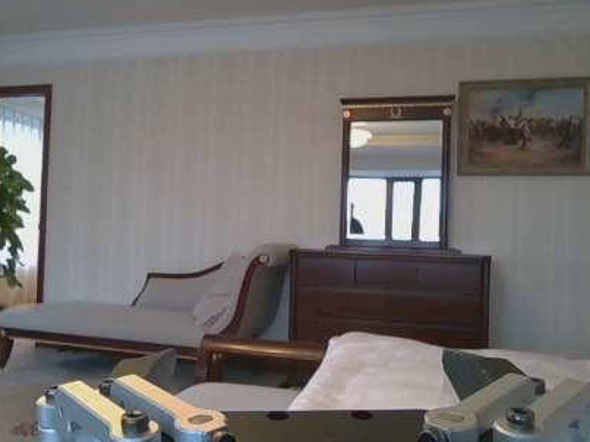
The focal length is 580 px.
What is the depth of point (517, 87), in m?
3.58
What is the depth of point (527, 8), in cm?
357.3
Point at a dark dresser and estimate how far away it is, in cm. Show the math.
Pixel: (423, 294)
Endpoints: (291, 292), (488, 300)
Size in pixels = √((488 - 291)² + (300 - 292)²) = 197 px
True size ≈ 112.0 cm
Depth = focal length · true size / size in pixels = 580 · 112.0 / 197 = 329.7 cm
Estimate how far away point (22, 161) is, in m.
4.77
